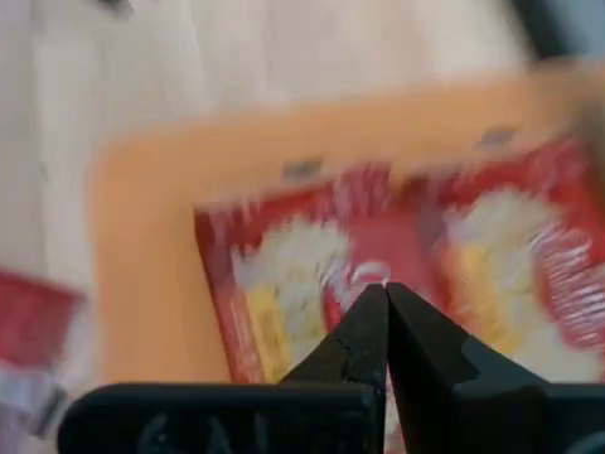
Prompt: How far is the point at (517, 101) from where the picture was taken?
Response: approximately 7.4 in

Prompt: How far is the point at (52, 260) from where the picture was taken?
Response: approximately 8.5 in

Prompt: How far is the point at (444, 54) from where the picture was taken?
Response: approximately 9.8 in

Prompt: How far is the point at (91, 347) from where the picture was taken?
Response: approximately 8.0 in

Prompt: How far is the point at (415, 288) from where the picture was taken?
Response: approximately 7.7 in

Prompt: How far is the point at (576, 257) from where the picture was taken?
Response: approximately 7.6 in

